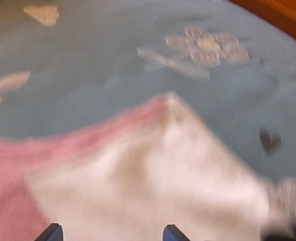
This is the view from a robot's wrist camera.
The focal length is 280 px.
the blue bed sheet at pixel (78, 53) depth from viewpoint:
447 mm
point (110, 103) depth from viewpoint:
363 mm
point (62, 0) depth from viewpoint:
628 mm
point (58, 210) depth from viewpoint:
197 mm
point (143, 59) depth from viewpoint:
455 mm
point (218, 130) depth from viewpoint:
354 mm
